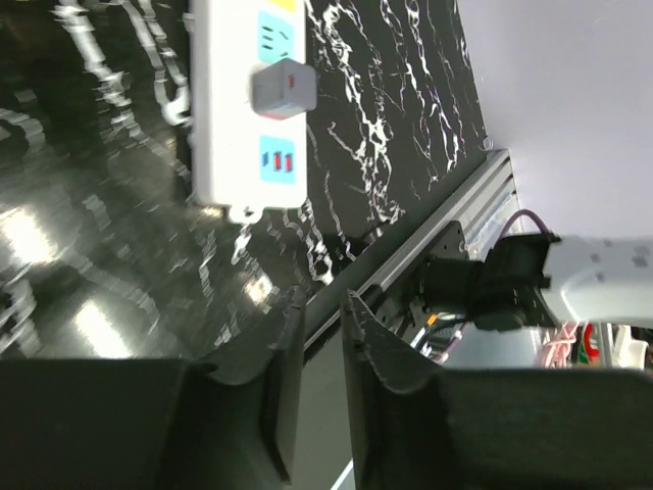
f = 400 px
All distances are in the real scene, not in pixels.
### Measure the spot at (406, 249) to the spot at (562, 283), straight line.
162 mm.

### Distance to the spot at (406, 249) exceeds distance to the spot at (334, 293) by how much?
75 mm.

### what is distance between the spot at (162, 110) and the spot at (571, 301)
343 mm.

### Kindly provide the distance between the spot at (334, 293) and the spot at (219, 118).
189 mm.

### depth from camera for the spot at (162, 110)
253 mm.

### I need to know: is the spot at (219, 118) nearer the camera than the spot at (562, 283) is?
Yes.

### From where this photo was taken, how far away is the spot at (54, 180)?
213 mm.

### depth of the spot at (571, 301)
327 mm.

